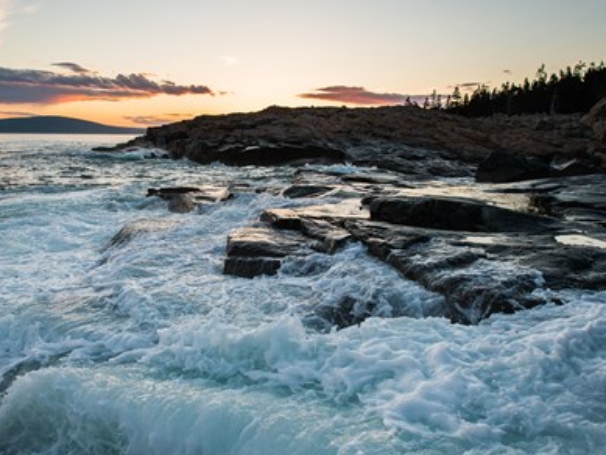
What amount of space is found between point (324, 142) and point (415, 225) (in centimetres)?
2667

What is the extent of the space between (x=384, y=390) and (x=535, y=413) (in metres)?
1.09

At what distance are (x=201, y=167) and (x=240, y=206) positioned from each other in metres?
20.7

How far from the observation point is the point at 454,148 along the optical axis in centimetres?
3849

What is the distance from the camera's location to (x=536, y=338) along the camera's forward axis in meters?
5.09

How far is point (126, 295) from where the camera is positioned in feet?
24.4

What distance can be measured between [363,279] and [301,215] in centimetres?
366

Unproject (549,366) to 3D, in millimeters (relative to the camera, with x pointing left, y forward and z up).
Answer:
(-2027, 4680, -1152)

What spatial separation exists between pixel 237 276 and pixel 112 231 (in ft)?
21.4

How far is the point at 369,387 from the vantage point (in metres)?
4.54

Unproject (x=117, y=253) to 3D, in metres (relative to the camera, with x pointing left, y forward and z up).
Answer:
(3.59, 10.16, -0.50)

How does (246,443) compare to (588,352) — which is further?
(588,352)

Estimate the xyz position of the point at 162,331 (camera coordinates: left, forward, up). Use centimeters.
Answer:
(156, 588, -114)

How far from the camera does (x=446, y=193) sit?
12.8 meters

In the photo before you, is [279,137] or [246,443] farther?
[279,137]

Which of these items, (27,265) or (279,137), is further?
(279,137)

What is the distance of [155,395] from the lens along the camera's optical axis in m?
4.53

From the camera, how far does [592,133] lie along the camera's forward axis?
4920cm

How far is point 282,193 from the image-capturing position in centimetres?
1505

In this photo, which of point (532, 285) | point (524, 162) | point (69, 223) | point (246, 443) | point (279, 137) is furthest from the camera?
point (279, 137)

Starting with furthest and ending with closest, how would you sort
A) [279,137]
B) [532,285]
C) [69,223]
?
[279,137] > [69,223] > [532,285]

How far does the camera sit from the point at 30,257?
1036 centimetres

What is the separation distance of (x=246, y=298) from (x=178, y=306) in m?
0.90
